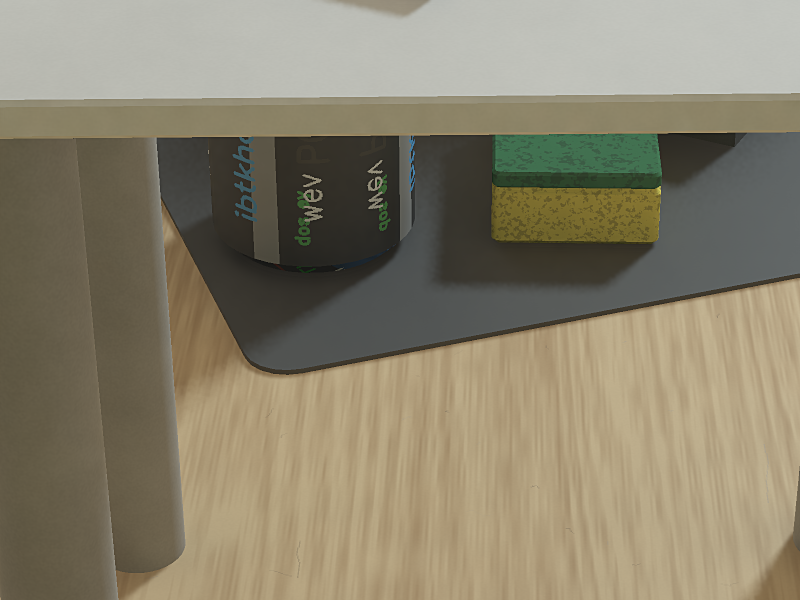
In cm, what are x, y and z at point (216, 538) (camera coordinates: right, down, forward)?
(-5.2, 6.8, 65.4)

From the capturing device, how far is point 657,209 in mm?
783

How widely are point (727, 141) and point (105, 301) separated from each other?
0.330 m

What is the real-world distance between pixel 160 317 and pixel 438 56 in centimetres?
19.0

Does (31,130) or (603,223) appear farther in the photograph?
(603,223)

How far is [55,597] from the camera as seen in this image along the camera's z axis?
485 mm

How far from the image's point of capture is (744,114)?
1.385 feet

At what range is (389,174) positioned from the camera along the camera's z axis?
764mm

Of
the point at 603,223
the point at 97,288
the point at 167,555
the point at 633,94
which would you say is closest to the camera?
the point at 633,94

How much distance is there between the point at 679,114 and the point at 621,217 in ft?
1.190

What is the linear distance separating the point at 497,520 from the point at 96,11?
0.254 meters

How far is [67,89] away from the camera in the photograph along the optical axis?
0.425 meters

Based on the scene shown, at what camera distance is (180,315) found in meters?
0.758

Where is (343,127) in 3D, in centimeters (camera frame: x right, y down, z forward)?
(-1.0, -3.2, 42.3)

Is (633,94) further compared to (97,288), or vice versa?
(97,288)

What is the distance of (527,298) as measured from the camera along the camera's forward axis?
2.498 ft

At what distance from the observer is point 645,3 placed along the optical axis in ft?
1.495

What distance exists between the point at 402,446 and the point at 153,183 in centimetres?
14.4

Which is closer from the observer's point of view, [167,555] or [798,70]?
[798,70]

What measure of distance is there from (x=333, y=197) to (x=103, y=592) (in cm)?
28.4

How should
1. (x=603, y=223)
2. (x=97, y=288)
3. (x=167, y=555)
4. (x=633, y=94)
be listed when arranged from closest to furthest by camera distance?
(x=633, y=94) < (x=97, y=288) < (x=167, y=555) < (x=603, y=223)

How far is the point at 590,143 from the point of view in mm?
795

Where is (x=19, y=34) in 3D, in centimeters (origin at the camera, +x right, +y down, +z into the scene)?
(-7.4, -5.1, 44.6)
